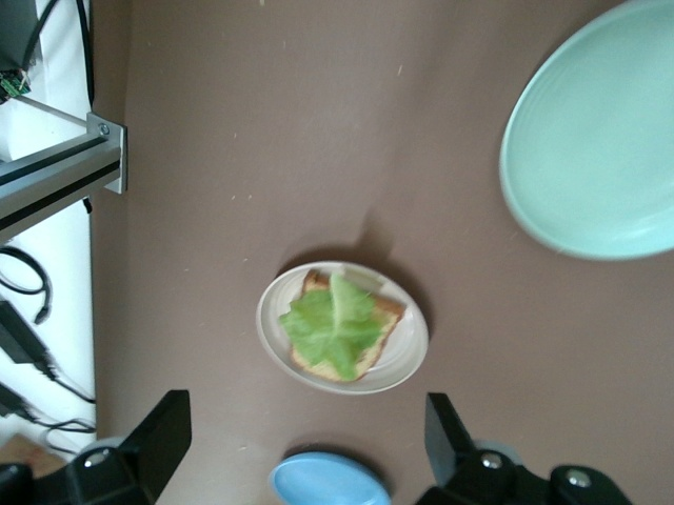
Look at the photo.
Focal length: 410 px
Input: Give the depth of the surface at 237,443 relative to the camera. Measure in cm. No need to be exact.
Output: 68
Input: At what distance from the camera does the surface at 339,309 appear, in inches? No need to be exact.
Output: 16
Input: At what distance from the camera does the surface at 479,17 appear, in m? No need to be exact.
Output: 0.30
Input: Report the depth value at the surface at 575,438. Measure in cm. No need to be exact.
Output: 51
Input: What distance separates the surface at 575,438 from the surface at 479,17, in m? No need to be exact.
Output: 0.50
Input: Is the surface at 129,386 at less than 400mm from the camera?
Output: No.
